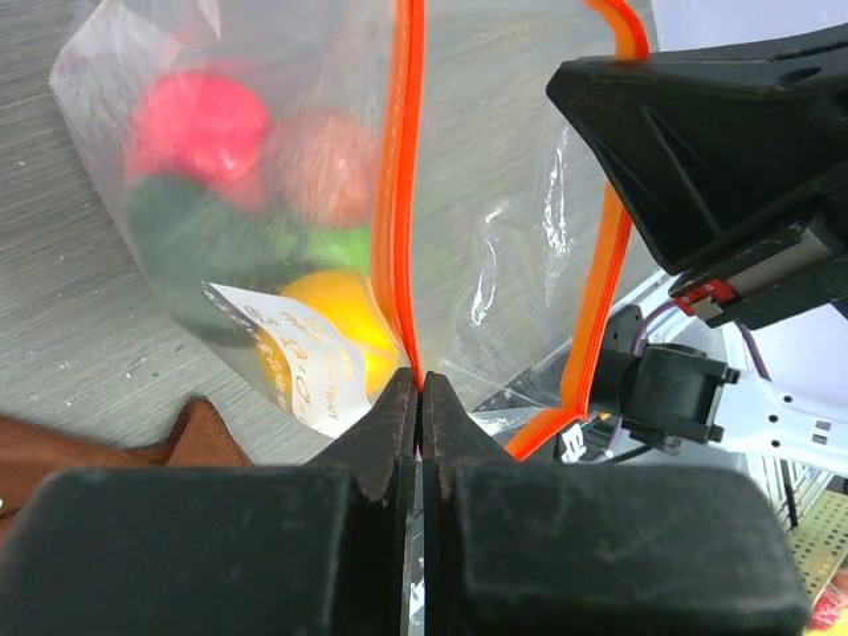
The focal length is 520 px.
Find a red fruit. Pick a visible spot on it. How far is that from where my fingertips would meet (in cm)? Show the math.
Where the fingertips would meet: pixel (416, 379), depth ~ 14.9 cm
Red fruit: pixel (202, 129), depth ~ 31.9 cm
Ahead = object depth - fingertip depth = 31.9 - 14.9 = 17.0 cm
Right of the fingertips ~ -13.6 cm
Down from the fingertips ~ -13.5 cm
Straight-line distance = sqrt(ahead**2 + right**2 + down**2) = sqrt(17.0**2 + (-13.6)**2 + (-13.5)**2) = 25.6 cm
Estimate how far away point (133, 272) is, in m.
0.315
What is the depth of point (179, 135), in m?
0.314
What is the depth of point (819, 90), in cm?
11.9
